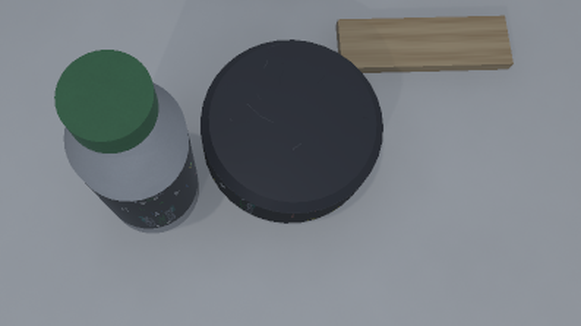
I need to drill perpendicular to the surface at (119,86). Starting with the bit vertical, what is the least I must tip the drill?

0°

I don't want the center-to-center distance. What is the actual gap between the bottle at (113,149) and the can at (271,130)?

0.6 cm

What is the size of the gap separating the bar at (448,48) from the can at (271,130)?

0.5 cm

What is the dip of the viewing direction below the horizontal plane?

74°

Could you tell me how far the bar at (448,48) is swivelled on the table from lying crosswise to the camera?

3°

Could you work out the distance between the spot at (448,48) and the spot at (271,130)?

11.4 cm

